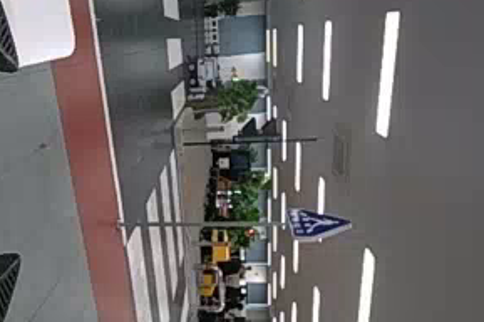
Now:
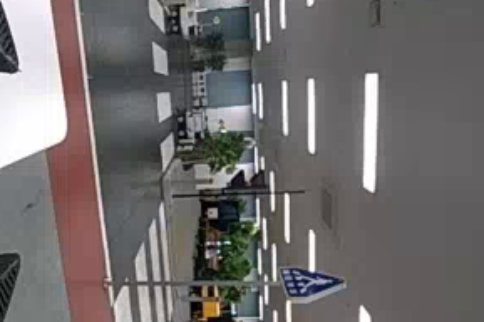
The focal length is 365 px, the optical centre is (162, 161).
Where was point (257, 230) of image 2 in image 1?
[267, 180]
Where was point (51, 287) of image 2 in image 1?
[66, 224]
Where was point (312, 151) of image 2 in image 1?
[325, 98]
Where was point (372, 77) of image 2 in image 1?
[393, 16]
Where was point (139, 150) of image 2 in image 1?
[150, 97]
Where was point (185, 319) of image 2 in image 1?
[195, 262]
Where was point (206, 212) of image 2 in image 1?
[217, 162]
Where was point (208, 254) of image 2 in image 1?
[219, 202]
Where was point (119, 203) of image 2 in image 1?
[130, 149]
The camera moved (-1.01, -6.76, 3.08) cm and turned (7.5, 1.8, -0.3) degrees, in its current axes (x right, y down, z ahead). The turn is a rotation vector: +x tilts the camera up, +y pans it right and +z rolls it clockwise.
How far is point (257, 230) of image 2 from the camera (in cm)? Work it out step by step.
In image 1: (267, 180)
Lens distortion: small
Without the rotation = (267, 180) rotated by (-7.5, -1.8, 0.3) degrees = (256, 229)
Disparity in x = 256 - 257 = -1 px, too small to triangulate
Depth by eye ≈ 1360.9 cm
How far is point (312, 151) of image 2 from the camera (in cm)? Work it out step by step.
In image 1: (325, 98)
Lens distortion: small
Without the rotation = (325, 98) rotated by (-7.5, -1.8, 0.3) degrees = (310, 148)
Disparity in y = 148 - 151 = -3 px, too small to triangulate
Depth by eye ≈ 630.3 cm
